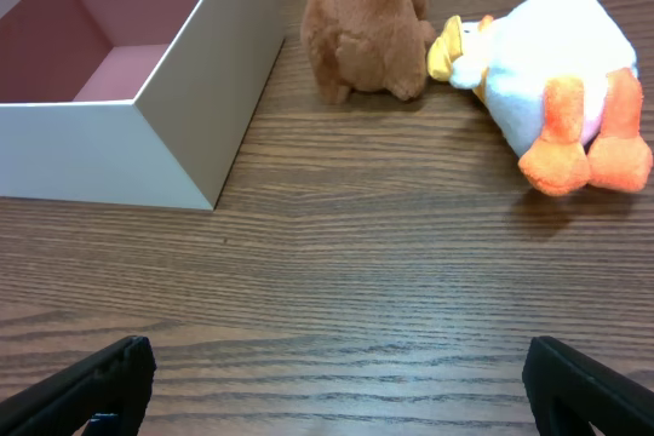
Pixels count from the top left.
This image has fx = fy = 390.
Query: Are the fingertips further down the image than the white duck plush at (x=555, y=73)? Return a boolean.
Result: True.
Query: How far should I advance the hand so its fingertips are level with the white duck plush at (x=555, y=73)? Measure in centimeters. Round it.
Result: 13 centimeters.
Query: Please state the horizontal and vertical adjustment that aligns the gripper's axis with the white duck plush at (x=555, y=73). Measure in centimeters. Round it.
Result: 11 centimeters right, 6 centimeters up.
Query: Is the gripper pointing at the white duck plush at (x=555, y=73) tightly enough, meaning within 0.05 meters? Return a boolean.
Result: False
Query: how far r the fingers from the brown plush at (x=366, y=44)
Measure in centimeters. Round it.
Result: 21 centimeters.
